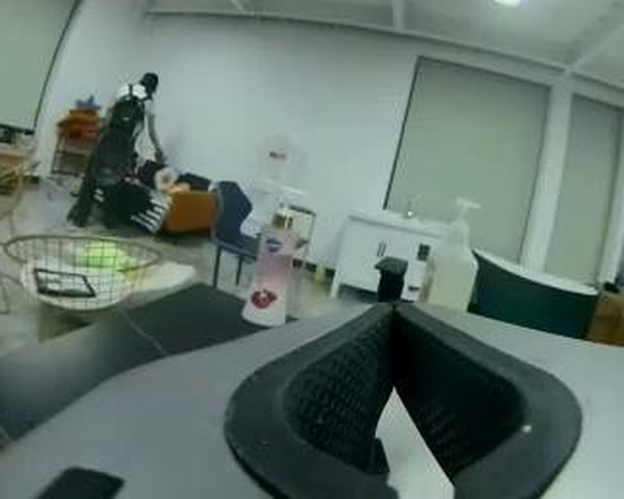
**What is the distance between the camera and the point at (x=176, y=216)?**
2.96 m

**Check whether the distance from the camera to the point at (x=488, y=141) exceeds 1.3 m. True or false?**
True

**What depth does the camera see the point at (x=544, y=79) at?**
2.14 m

**depth from camera for the point at (x=413, y=145)**
2.81 m

**For this image, is the camera closer to the point at (x=476, y=288) or not, when compared with the point at (x=384, y=131)? True or false?**
True

**If I drew a straight line from the point at (x=488, y=141) to the point at (x=176, y=216), how long would it be?**
3.35 m

**Looking at this photo, what's the depth of the point at (x=314, y=76)?**
2.94 m

